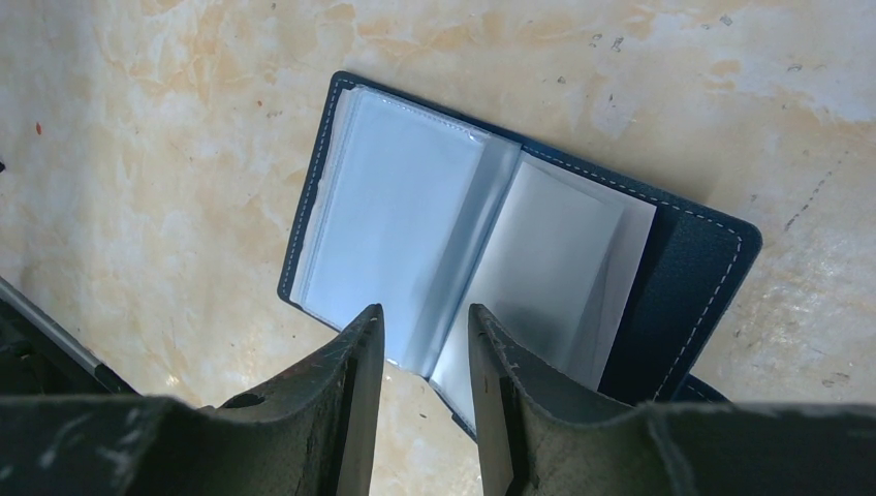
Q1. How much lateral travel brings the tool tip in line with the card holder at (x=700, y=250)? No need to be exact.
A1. It's 8 centimetres to the right.

